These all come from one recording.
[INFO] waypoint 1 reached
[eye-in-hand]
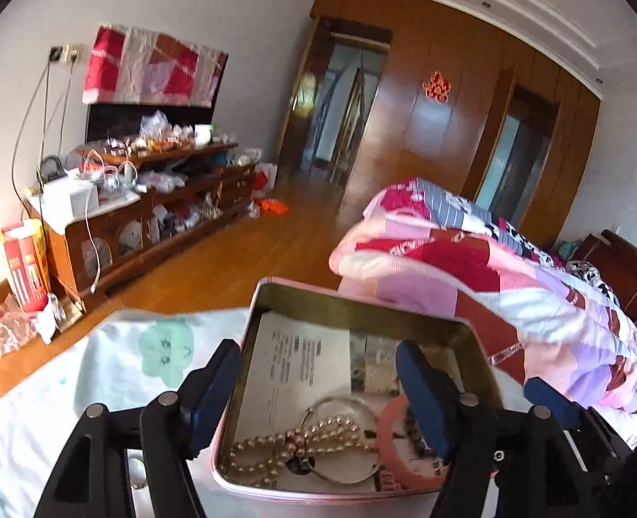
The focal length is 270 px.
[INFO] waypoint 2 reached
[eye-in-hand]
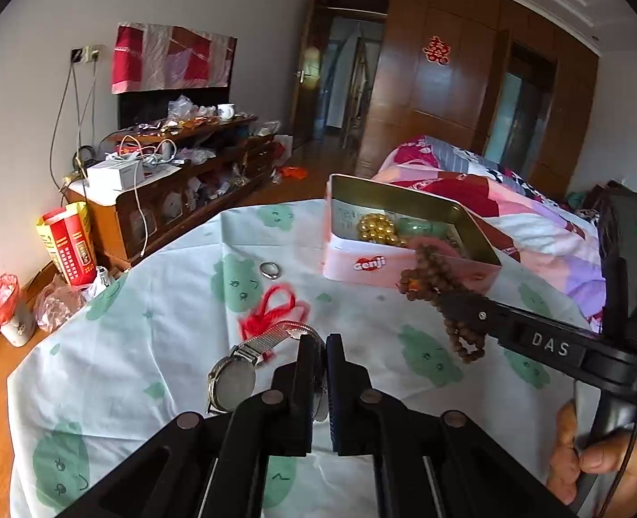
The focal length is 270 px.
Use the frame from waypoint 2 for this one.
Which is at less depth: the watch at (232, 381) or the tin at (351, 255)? the watch
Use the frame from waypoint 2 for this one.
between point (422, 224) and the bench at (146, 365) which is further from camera point (422, 224)
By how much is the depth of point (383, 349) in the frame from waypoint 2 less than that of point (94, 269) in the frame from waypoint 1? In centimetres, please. 56.1cm
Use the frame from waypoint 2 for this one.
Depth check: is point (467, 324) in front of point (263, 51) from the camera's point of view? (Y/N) Y
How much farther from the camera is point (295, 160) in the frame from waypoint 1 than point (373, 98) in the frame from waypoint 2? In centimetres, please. 79.5cm
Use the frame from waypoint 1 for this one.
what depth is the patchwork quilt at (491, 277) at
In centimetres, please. 59.4cm
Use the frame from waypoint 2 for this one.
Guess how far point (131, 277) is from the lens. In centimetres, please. 20.1cm
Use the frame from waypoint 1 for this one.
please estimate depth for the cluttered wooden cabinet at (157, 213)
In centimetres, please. 110.3cm
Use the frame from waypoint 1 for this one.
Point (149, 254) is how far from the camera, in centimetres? 106.5cm
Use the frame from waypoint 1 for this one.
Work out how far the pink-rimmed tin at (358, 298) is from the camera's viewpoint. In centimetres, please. 21.7cm
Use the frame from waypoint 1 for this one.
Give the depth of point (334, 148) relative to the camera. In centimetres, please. 378.6cm
